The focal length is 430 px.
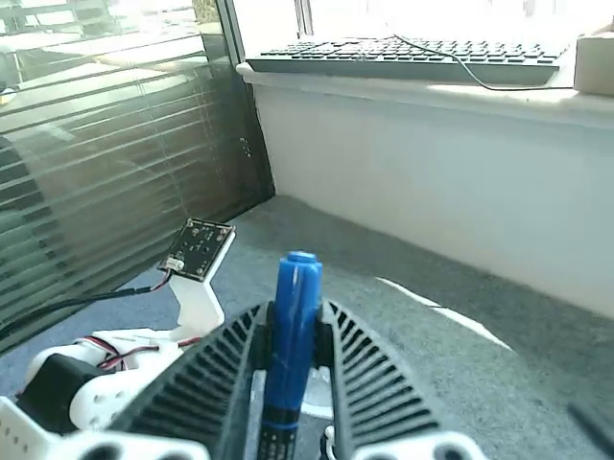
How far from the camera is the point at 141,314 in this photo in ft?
2.110

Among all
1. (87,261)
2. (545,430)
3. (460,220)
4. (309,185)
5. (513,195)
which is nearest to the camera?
(545,430)

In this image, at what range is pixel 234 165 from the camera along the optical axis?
2.744 ft

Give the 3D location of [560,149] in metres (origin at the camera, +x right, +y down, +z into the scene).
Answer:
(0.258, -0.087, 0.462)

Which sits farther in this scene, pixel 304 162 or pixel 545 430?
pixel 304 162

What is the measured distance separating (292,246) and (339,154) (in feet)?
0.567

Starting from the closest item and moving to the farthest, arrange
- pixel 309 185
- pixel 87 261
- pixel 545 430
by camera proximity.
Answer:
1. pixel 545 430
2. pixel 87 261
3. pixel 309 185

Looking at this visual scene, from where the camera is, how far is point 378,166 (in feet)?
2.172

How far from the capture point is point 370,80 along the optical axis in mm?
551

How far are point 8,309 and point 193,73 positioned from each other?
1.538ft

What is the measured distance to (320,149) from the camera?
2.413 ft

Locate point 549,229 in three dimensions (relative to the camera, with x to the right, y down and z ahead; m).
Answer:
(0.279, -0.001, 0.523)

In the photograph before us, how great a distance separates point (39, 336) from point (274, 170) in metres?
0.483

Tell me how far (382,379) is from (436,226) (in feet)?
1.888

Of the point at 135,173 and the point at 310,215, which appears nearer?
the point at 135,173

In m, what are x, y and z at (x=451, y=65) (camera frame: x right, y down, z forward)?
(0.144, -0.178, 0.468)

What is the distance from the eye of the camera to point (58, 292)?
2.290 feet

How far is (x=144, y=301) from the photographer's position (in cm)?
66.8

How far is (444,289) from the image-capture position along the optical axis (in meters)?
0.601

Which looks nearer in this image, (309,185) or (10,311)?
(10,311)

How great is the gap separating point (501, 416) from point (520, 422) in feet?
0.059

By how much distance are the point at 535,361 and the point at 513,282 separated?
13.3cm

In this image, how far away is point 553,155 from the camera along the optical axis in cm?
47.1
